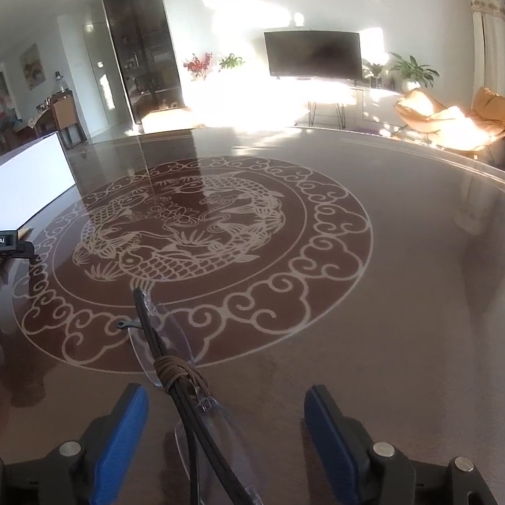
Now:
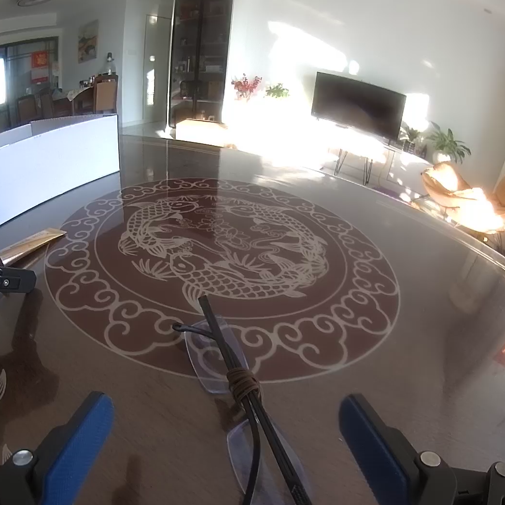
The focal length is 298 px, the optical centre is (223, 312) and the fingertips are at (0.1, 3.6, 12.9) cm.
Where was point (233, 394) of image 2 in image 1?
[163, 389]
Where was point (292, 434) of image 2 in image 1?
[248, 417]
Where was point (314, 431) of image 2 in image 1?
[274, 409]
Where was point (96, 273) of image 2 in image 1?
[54, 291]
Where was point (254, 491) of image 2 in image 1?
[201, 489]
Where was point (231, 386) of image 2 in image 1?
[160, 380]
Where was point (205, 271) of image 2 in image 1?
[153, 260]
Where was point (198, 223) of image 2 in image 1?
[147, 212]
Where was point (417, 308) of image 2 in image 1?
[394, 238]
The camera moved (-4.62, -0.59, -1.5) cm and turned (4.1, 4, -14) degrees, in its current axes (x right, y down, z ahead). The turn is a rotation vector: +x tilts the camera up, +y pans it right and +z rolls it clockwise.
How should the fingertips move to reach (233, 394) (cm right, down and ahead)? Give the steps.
Match in image 1: (163, 389)
Lens distortion: small
With the camera's turn undone = (163, 389) rotated by (-4.1, -4, 14) degrees = (119, 393)
Shift in x = 119 - 233 = -114 px
Pixels from centre = 119 - 223 = -104 px
Depth = (focal length * move right - pixels from centre * move ahead) / shift = (298 * (-4.62) - (-104) * (-1.5)) / (-114) = (-1376.76 - 156) / (-114) = -1532.76 / (-114) = 13.4 cm
Right of the camera = (x - centre x) * depth / focal length = (233 - 223) * 13.4 / 298 = 0.4 cm
Down from the camera = (y - centre y) * depth / focal length = (394 - 312) * 13.4 / 298 = 3.7 cm
Offset = (right, down, depth) - fingertips = (0.4, 3.7, 13.4) - (0.1, 3.6, 12.9) = (0.3, 0.1, 0.5) cm
If I closed now, would that point be between the fingertips? maybe
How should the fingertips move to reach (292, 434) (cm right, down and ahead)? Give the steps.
Match in image 1: (248, 417)
Lens distortion: large, but it mostly cancels out here
With the camera's turn undone = (248, 417) rotated by (-4.1, -4, 14) degrees = (198, 442)
Shift in x = 198 - 292 = -94 px
Pixels from centre = 198 - 223 = -25 px
Depth = (focal length * move right - pixels from centre * move ahead) / shift = (298 * (-4.62) - (-25) * (-1.5)) / (-94) = (-1376.76 - 37.5) / (-94) = -1414.26 / (-94) = 15.0 cm
Right of the camera ≈ 3.8 cm
Down from the camera ≈ 6.7 cm
Offset = (right, down, depth) - fingertips = (3.8, 6.7, 15.0) - (0.1, 3.6, 12.9) = (3.7, 3.1, 2.1) cm
If I closed now, would that point be between the fingertips? no
